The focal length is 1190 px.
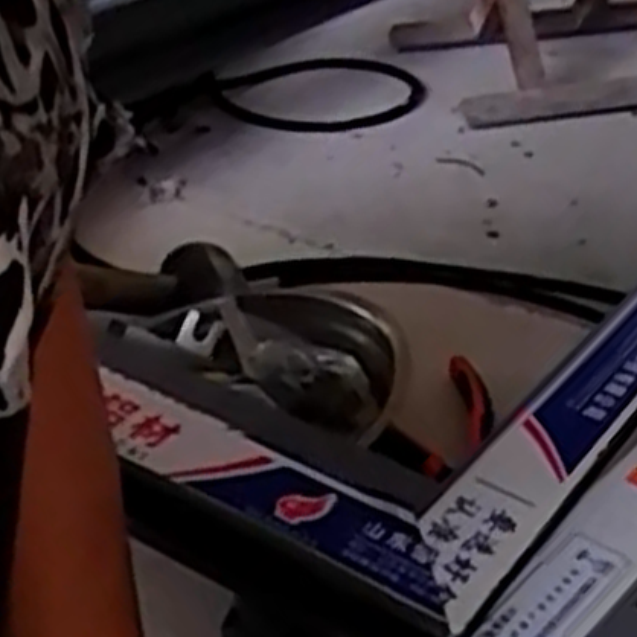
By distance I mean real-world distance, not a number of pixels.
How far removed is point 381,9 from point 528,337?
0.645 metres

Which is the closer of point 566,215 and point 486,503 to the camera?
point 486,503

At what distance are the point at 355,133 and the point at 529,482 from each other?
676mm

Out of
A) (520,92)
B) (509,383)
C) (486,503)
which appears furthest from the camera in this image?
(520,92)

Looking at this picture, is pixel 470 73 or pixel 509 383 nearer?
pixel 509 383

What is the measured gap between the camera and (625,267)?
0.939m

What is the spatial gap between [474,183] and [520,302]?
0.755 ft

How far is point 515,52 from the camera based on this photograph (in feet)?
3.748

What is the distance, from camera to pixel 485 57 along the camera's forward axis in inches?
46.38

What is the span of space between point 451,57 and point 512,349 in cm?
52.6

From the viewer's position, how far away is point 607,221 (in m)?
0.971

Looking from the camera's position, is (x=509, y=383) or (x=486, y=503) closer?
(x=486, y=503)

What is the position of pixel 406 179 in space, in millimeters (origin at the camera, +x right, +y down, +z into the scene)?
(77, -123, 1043)

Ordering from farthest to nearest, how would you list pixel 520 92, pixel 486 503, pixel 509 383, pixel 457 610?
pixel 520 92 > pixel 509 383 > pixel 486 503 > pixel 457 610

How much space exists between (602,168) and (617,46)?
25.8 centimetres

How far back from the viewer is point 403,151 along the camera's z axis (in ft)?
3.523

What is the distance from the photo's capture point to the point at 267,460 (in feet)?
1.534

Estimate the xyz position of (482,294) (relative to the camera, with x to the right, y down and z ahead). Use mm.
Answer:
(116, -17, 836)

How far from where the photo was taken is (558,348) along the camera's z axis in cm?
76.8

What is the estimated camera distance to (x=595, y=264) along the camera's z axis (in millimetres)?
950

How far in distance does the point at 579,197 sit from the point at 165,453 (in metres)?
0.580

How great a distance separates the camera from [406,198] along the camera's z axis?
3.331 ft

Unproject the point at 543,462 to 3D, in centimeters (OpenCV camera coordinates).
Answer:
(8.9, 5.7, 46.5)
